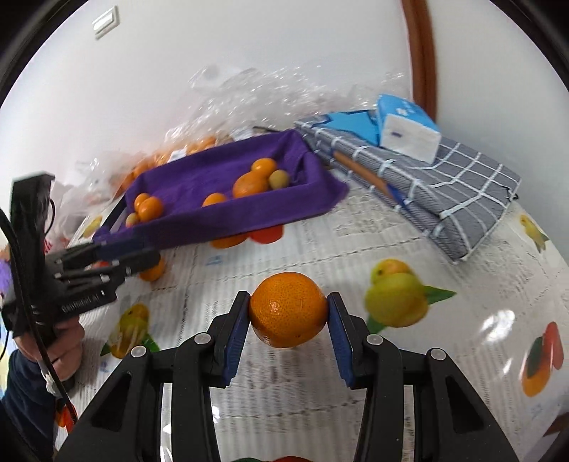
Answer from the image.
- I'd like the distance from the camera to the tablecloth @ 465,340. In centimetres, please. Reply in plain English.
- Looking through the camera, the tablecloth @ 465,340 is about 10.7 cm away.
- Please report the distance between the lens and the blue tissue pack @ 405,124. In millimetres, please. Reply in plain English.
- From where the picture was taken, the blue tissue pack @ 405,124 is about 234 mm away.
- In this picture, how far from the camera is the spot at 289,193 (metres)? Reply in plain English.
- The spot at 289,193 appears at a camera distance of 0.211 m.
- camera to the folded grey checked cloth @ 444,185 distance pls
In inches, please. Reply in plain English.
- The depth of the folded grey checked cloth @ 444,185 is 8.0 in.
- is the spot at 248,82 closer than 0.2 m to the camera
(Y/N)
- N
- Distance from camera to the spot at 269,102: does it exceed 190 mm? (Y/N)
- Y
